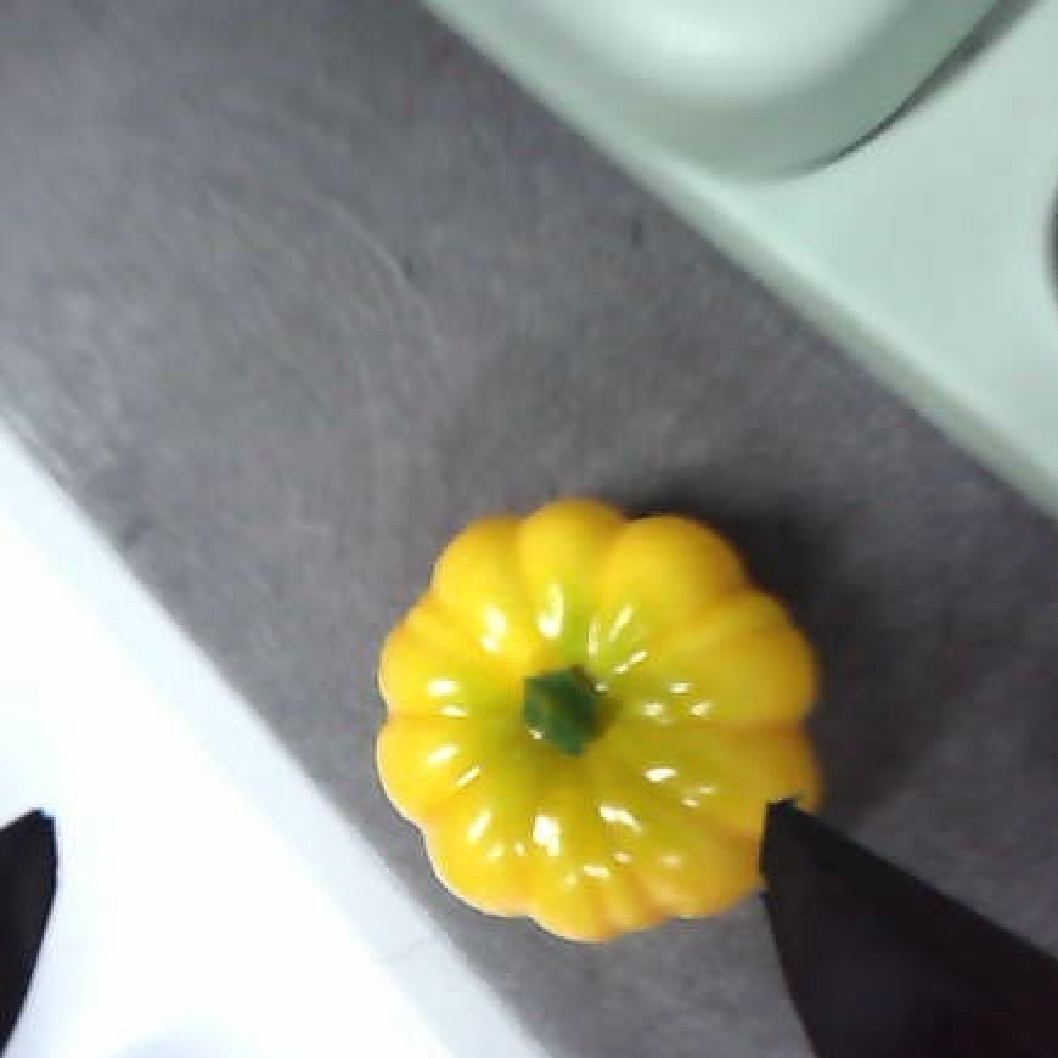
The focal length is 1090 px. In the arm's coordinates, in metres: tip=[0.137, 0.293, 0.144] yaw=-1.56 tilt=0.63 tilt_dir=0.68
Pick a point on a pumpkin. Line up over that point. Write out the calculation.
Pumpkin: pixel (597, 716)
Where the gripper would land: (573, 797)
Offset right in the image ≈ 0.004 m
Offset up in the image ≈ 0.013 m
Image right, in the arm's axes = (cos(yaw), sin(yaw)) = (cos(-1.56), sin(-1.56)) = (0.011, -1.000)
Image up, in the arm's axes = (-sin(yaw), cos(yaw)) = (1.000, 0.011)
Move = offset right × image right + offset up × image up = 0.004 × (0.011, -1.000) + 0.013 × (1.000, 0.011) = (0.013, -0.004) m
Target = tip + move = (0.137, 0.293) + (0.013, -0.004) = (0.150, 0.289) m
Length of the move = √(0.013² + (-0.004)²) = 0.014 m
Lined up already (within 0.02 m)? 0.014 < 0.02, so yes
